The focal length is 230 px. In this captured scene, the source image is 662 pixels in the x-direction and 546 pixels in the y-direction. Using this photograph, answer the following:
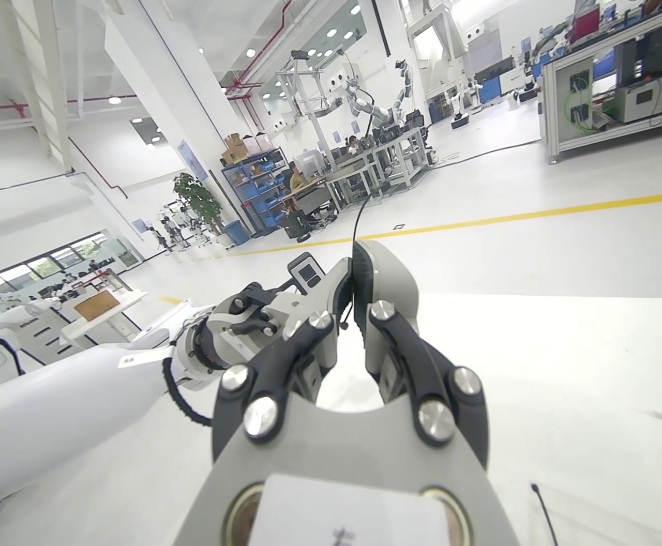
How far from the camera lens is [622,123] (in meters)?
2.08

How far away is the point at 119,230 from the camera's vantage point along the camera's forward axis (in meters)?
5.70

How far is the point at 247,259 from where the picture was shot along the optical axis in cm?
411.9

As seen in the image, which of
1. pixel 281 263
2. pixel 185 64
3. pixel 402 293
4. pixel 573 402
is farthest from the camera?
pixel 185 64

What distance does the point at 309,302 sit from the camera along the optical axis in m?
0.10

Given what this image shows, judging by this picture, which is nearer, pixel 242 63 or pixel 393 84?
pixel 393 84

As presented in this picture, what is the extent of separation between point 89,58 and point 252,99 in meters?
3.05

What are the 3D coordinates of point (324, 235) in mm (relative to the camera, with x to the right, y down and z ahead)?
(-420, -308, 3617)

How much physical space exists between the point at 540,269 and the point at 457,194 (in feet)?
5.57

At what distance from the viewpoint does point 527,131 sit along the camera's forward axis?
11.934 feet

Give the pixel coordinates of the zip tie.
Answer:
(357, 223)

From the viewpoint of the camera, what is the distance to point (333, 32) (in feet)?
17.40

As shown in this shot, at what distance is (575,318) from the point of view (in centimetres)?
35.8

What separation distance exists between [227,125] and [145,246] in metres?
3.95

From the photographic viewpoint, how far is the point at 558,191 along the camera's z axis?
195.2 cm

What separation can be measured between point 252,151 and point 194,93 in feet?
4.62

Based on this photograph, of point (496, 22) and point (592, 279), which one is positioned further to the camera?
point (496, 22)

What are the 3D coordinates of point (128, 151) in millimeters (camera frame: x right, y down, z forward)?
(-5377, -2510, 5558)
